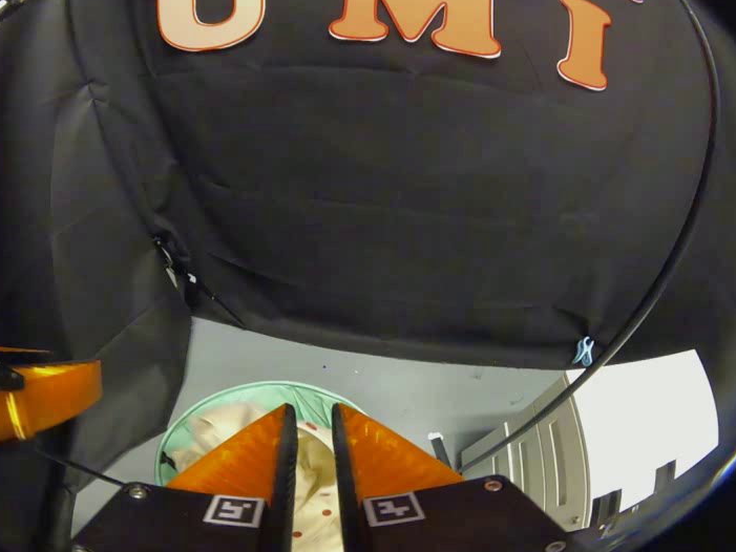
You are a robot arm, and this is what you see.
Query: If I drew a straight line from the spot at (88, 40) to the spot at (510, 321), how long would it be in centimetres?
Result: approx. 173.3 centimeters
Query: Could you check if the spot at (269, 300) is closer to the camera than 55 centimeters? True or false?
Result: false
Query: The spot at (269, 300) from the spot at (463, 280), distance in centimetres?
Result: approx. 61.3 centimeters
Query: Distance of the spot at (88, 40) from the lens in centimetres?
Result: approx. 40.8 centimeters
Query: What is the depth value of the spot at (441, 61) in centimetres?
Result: approx. 57.3 centimeters
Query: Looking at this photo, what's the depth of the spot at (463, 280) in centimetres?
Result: approx. 102.7 centimeters
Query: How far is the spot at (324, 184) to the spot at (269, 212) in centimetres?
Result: approx. 16.2 centimeters
